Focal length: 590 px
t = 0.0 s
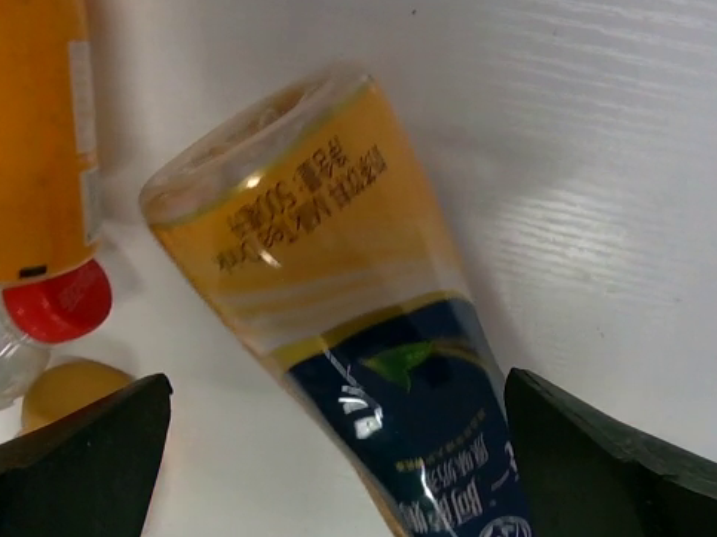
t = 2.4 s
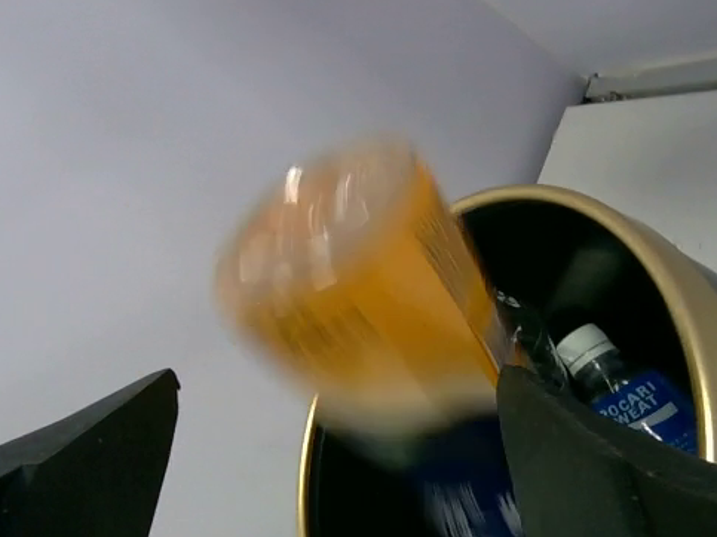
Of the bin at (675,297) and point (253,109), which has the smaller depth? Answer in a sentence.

It's the bin at (675,297).

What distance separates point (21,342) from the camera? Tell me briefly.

About 45.1 cm.

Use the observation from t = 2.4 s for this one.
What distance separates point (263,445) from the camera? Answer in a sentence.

Point (263,445) sits about 55.4 cm away.

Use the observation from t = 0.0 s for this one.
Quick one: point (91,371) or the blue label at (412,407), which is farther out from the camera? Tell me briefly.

Farther: point (91,371)

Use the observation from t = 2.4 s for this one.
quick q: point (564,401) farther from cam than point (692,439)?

no

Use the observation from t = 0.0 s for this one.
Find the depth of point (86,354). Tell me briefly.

Estimated at 24.6 cm.

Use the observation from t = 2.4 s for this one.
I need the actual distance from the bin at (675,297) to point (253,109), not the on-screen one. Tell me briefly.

40.7 cm or so.

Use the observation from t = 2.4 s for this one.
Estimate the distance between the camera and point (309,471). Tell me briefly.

Depth: 31.0 cm.

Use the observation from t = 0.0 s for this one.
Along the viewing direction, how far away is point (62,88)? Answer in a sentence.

Point (62,88) sits about 13.9 cm away.

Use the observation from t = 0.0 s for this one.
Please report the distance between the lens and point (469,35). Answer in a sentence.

The depth is 15.7 cm.

